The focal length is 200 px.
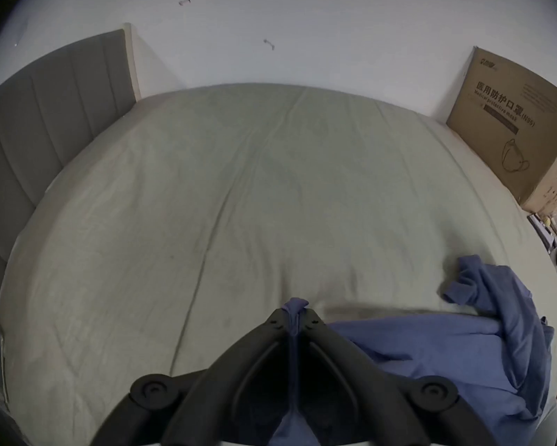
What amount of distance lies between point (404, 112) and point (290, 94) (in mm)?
476

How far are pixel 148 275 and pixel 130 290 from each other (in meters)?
0.027

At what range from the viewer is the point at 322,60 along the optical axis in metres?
0.581

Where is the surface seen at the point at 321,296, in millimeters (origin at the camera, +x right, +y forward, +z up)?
(39, 173, -68)

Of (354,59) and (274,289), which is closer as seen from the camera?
(274,289)

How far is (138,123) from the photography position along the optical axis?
423 mm

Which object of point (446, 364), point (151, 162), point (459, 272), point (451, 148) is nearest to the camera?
point (446, 364)

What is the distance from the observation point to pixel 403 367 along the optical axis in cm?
11.6

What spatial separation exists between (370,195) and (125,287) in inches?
12.89

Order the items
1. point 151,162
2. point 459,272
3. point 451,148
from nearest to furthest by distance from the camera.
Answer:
point 459,272
point 151,162
point 451,148

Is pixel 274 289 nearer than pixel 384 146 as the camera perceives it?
Yes

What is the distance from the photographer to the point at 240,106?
18.01 inches

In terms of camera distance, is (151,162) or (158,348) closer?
(158,348)

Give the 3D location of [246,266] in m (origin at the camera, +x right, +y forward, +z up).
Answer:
(-0.032, 0.189, -0.042)

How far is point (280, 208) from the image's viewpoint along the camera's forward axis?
0.779 ft

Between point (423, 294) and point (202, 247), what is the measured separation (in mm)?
246

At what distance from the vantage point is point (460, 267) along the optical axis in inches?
7.32

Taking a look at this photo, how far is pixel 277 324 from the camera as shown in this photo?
8.3 cm

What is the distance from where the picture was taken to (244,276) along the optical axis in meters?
0.183

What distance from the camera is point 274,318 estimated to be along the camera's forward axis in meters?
0.089

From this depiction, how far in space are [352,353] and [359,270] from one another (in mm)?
144

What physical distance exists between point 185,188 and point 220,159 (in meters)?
0.078

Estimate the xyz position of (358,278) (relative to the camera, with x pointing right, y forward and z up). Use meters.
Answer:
(0.080, 0.184, -0.056)
